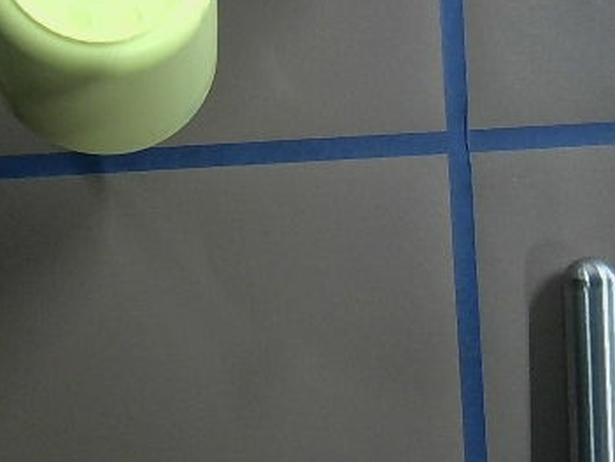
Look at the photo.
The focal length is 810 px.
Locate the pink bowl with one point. Pink bowl not found
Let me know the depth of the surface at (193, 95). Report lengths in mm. 248
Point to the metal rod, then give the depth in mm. (593, 455), 345 mm
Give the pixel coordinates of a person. No person in this image
